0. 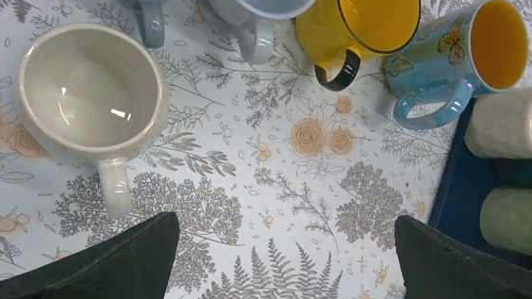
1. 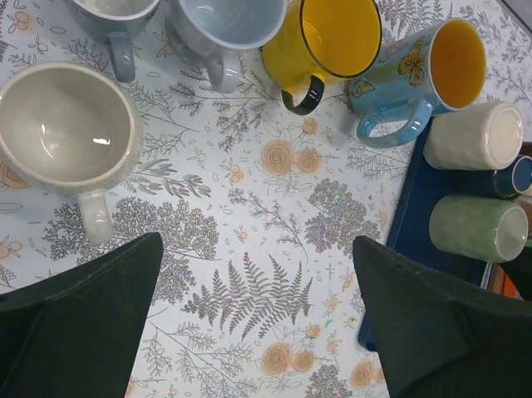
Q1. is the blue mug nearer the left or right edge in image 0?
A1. right

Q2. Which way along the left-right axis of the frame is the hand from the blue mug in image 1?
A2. left

